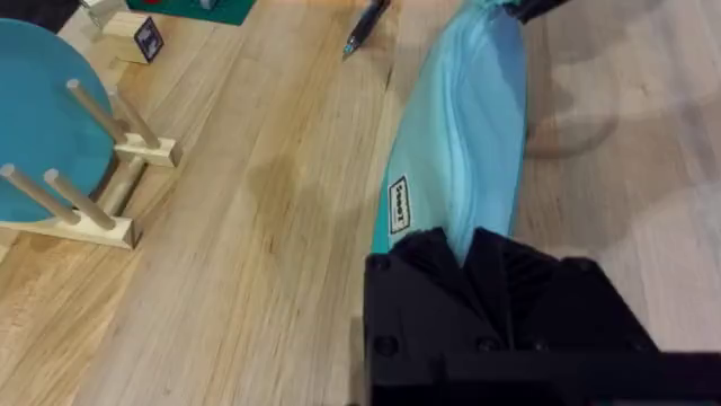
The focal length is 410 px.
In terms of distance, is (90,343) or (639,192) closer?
(90,343)

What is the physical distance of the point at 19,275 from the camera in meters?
0.264

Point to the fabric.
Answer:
[462,147]

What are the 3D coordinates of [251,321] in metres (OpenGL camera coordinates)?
(-0.064, -0.069, -0.247)

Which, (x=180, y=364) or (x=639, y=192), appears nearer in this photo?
(x=180, y=364)

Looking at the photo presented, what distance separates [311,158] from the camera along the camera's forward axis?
0.308 m

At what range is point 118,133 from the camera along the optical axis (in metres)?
0.292

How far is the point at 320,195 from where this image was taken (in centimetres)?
29.1

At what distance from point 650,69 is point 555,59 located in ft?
0.258

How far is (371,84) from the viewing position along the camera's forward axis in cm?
34.5

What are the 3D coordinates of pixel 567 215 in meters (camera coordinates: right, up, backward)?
(0.143, -0.006, -0.281)

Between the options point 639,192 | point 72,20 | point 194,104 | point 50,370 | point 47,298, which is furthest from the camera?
point 72,20

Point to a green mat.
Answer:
(214, 9)

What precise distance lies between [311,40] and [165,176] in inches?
7.05

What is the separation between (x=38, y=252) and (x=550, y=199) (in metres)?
0.349

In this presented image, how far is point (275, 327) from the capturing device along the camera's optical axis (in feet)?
0.805

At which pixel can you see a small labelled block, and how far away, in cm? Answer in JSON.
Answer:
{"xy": [148, 41], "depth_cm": 35.2}

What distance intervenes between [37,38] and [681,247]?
41.6 centimetres

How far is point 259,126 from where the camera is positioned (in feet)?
1.061

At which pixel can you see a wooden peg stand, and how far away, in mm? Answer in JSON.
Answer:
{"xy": [96, 214], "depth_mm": 248}

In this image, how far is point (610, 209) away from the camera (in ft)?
0.928
